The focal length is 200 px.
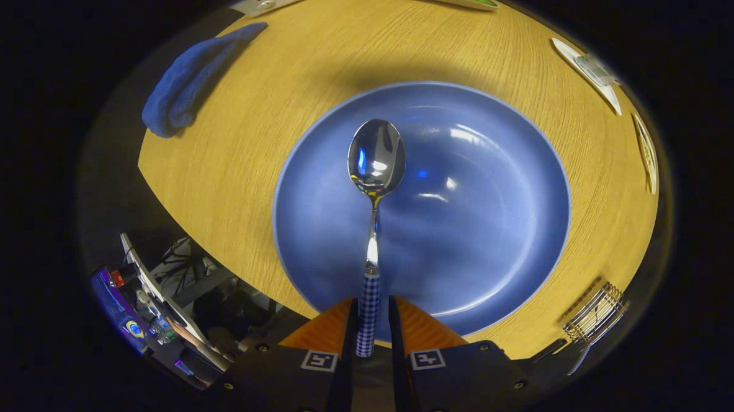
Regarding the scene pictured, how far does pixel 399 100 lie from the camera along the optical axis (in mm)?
110

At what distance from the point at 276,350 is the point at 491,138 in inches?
7.25

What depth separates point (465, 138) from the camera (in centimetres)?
11.5

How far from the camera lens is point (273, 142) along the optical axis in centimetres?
14.6

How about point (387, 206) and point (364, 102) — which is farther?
point (387, 206)

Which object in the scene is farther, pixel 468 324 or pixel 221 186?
pixel 221 186

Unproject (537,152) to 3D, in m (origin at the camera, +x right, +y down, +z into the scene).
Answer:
(0.116, -0.046, 0.099)

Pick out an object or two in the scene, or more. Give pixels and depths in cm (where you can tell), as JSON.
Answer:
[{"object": "wire cutlery holder", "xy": [595, 310]}, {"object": "plate", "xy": [489, 248], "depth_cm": 12.5}, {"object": "spoon", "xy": [375, 200], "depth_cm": 11.7}]

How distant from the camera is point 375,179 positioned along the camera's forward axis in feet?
0.37

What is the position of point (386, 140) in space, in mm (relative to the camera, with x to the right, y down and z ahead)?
(10, -42, 107)

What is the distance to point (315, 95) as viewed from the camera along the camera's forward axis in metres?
0.13

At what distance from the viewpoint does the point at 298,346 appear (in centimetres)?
7.3

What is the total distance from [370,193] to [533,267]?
0.14 m

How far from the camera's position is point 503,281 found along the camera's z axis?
0.400ft

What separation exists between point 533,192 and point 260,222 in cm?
22.0

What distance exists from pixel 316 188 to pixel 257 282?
137 millimetres

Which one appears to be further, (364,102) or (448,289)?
(448,289)

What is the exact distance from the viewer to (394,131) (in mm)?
108
